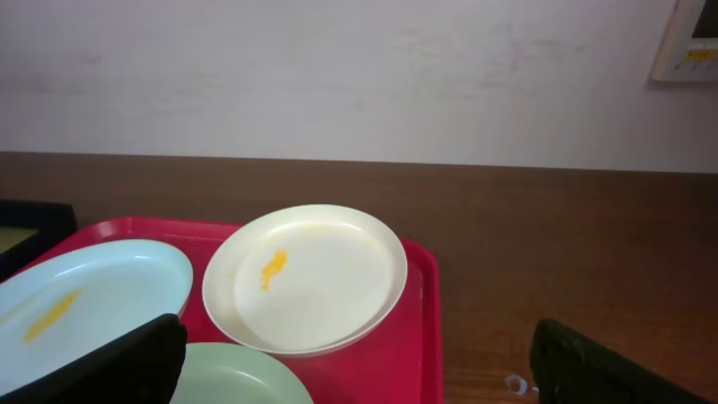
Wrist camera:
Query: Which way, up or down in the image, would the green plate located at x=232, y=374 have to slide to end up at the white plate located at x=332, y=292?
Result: up
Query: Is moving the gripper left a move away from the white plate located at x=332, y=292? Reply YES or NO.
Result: NO
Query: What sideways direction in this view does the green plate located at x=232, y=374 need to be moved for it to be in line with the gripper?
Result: right
